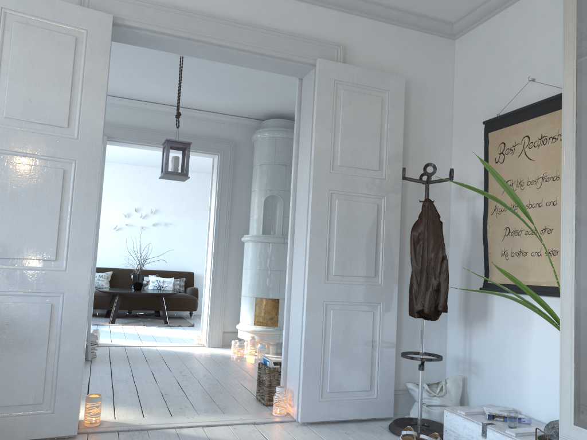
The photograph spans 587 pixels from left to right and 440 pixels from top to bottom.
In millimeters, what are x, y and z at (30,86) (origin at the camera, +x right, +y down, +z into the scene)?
(-1380, -752, 2668)

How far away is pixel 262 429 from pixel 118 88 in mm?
4039

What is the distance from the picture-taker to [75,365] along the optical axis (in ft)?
8.91

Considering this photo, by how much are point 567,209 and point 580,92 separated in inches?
138

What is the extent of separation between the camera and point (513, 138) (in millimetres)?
3149

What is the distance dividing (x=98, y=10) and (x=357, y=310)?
7.84ft

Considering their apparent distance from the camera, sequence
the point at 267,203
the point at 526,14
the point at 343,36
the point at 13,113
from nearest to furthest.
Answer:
the point at 13,113, the point at 526,14, the point at 343,36, the point at 267,203

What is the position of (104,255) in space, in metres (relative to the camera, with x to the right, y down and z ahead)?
(-3.52, 0.49, 9.43)

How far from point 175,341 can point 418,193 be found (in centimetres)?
394

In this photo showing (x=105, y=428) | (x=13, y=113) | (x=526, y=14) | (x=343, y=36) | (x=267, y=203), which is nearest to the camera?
(x=13, y=113)

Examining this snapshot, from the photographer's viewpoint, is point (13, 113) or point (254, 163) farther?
point (254, 163)

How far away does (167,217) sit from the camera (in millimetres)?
9877

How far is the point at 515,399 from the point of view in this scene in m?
3.02

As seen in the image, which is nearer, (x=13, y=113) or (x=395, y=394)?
(x=13, y=113)

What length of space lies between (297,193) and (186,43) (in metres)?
1.20

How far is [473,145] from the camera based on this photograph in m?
3.55

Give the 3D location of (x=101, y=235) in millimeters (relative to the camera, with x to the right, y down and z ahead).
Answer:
(-3560, 109, 9436)

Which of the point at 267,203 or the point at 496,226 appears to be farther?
the point at 267,203

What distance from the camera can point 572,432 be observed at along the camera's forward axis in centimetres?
181

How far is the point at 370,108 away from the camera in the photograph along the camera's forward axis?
344 centimetres

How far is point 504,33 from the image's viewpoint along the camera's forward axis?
3.35 meters

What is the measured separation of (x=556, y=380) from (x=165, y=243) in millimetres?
8098

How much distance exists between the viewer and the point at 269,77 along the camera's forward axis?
16.2ft
